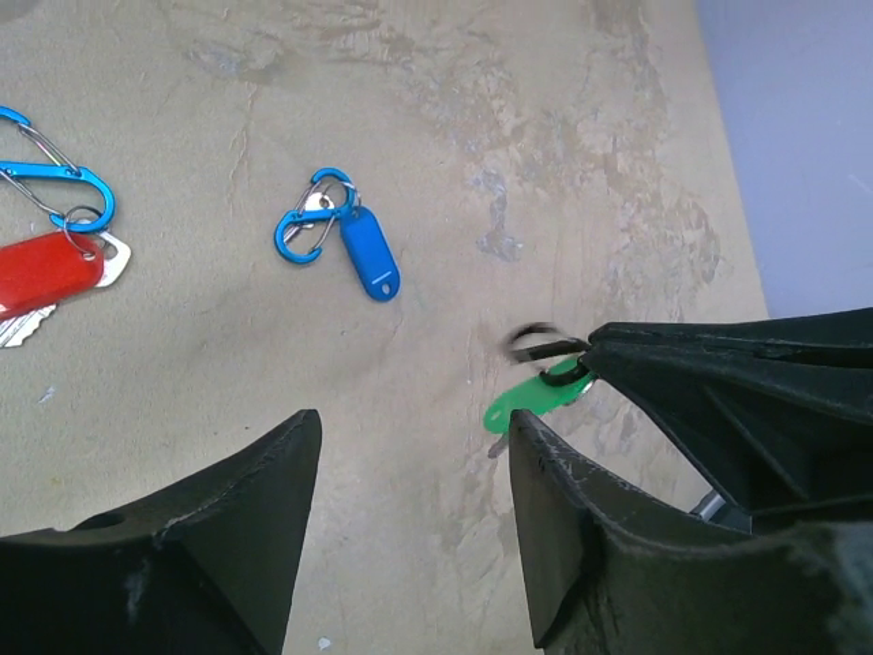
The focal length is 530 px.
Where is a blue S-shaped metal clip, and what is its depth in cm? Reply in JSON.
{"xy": [62, 169], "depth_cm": 18.7}
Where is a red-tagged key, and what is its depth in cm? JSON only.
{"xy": [44, 269], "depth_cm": 18.2}
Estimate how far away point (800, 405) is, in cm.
14.4
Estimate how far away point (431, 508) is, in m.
0.276
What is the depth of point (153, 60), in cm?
21.4
